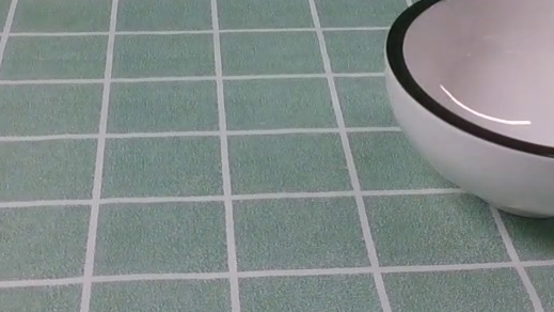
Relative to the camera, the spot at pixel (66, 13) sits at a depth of 0.449 m.
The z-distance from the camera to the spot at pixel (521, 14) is 0.371 m.
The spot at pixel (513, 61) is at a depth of 0.367 m.
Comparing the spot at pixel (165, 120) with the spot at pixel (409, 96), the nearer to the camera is the spot at pixel (409, 96).
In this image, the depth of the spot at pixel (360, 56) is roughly 0.426 m.
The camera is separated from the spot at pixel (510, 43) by 0.370 m.
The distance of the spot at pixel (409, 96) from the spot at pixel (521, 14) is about 0.087 m.
